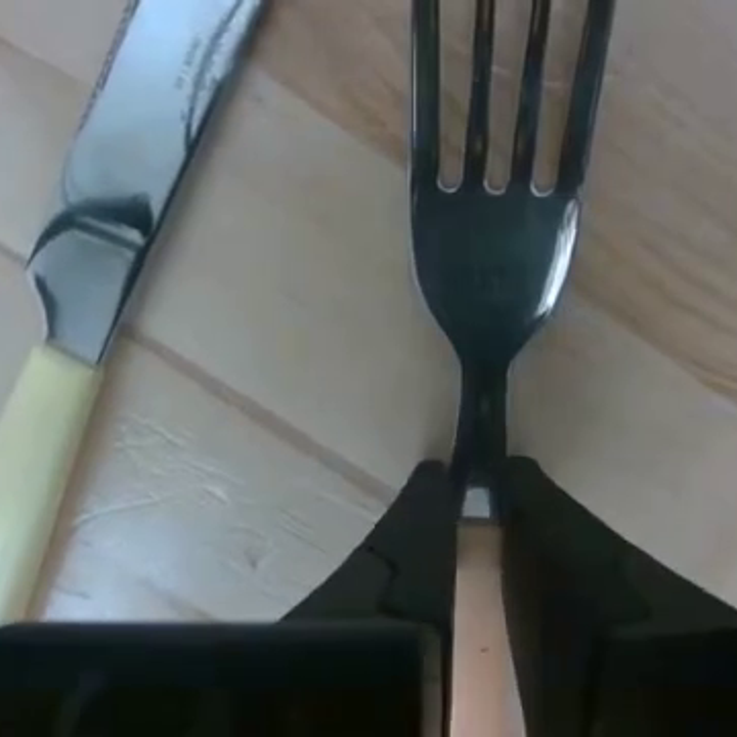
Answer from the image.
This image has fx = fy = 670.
Q1. How far off is the fork at pixel (x=494, y=256) from the hand's fingertips? (Unit: cm) Roughly is fine.
A1. approximately 4 cm

